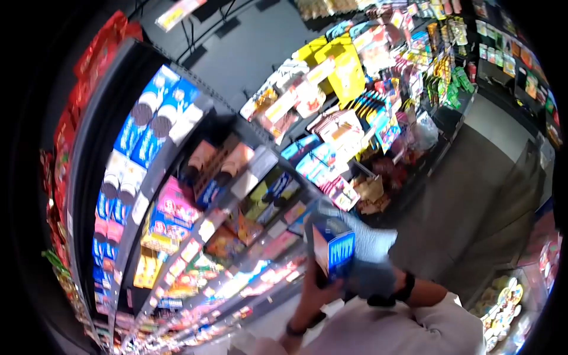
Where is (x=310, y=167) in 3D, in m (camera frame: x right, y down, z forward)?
(0.094, -0.104, 0.818)

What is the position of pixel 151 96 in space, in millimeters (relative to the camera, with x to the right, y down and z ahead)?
(-280, -189, 250)

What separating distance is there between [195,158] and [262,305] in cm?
156.1

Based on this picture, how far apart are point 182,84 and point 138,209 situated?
32.0 cm

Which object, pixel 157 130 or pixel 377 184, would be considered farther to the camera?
pixel 377 184

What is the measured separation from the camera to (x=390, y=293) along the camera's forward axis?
0.262 m

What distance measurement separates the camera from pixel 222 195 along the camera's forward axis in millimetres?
486

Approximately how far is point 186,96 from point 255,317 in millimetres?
2111

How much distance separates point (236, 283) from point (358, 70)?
1.172 metres

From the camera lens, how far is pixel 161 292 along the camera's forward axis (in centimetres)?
56.7

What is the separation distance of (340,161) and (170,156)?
765 mm

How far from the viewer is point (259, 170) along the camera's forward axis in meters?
0.464

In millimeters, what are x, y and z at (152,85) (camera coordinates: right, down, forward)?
(-275, -209, 239)

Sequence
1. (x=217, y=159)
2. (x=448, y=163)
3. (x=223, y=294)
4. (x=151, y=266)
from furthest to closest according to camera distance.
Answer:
(x=448, y=163) → (x=223, y=294) → (x=151, y=266) → (x=217, y=159)

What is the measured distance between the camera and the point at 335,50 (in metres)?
0.500

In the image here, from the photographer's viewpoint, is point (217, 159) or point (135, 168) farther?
point (217, 159)

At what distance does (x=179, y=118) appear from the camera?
0.308 meters

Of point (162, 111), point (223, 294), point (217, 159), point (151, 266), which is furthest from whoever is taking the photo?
point (223, 294)

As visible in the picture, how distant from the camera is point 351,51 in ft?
1.695

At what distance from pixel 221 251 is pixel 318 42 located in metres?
0.960

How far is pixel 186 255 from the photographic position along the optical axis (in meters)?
0.520

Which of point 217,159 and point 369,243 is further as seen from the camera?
point 217,159

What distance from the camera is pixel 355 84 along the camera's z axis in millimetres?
609
